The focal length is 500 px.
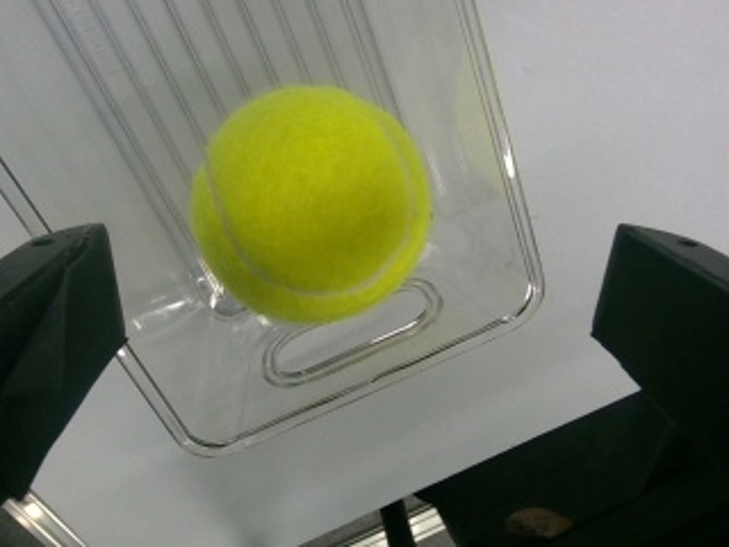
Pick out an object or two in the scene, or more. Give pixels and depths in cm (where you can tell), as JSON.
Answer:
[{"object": "tray", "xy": [470, 172], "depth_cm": 18.3}, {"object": "ball", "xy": [310, 206]}]

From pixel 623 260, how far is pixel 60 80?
0.167m

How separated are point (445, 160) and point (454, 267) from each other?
39 mm

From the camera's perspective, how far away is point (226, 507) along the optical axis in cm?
18.8

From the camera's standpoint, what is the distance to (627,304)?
0.091 m

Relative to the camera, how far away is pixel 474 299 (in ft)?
0.615

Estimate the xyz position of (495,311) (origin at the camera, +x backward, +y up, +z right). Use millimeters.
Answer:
(-190, -14, 49)

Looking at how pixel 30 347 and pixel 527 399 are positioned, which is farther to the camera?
pixel 527 399

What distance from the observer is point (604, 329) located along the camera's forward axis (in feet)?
0.318

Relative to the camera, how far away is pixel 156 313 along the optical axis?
169 mm

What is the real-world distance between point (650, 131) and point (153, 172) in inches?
7.46

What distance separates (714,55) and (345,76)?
15.5 centimetres

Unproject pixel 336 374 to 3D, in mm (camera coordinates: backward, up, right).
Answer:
(-178, -36, -10)

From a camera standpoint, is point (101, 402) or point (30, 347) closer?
point (30, 347)

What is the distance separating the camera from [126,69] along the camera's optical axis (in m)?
0.156

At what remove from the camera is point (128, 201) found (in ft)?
0.529

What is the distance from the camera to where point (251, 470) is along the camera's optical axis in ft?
0.615
